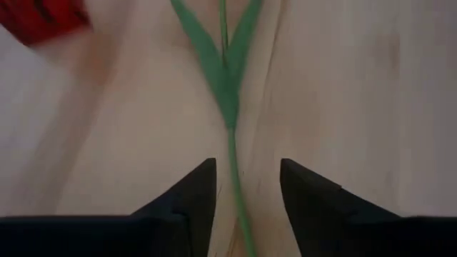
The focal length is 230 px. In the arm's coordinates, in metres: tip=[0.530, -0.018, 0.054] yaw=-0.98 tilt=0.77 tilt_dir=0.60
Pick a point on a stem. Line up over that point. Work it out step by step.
Stem: at (234, 154)
Spot straight below the gripper: (246, 188)
Offset right in the image ≈ -0.008 m
Offset up in the image ≈ 0.022 m
Image right, in the arm's axes = (cos(yaw), sin(yaw)) = (cos(-0.98), sin(-0.98)) = (0.557, -0.830)
Image up, in the arm's axes = (-sin(yaw), cos(yaw)) = (0.830, 0.557)
Move = offset right × image right + offset up × image up = -0.008 × (0.557, -0.830) + 0.022 × (0.830, 0.557) = (0.014, 0.019) m
New position = tip + move = (0.530, -0.018) + (0.014, 0.019) = (0.544, 0.001) m
Distance to move = √(0.014² + 0.019²) = 0.024 m
Lined up already (within 0.02 m)? 0.024 ≥ 0.02, so no
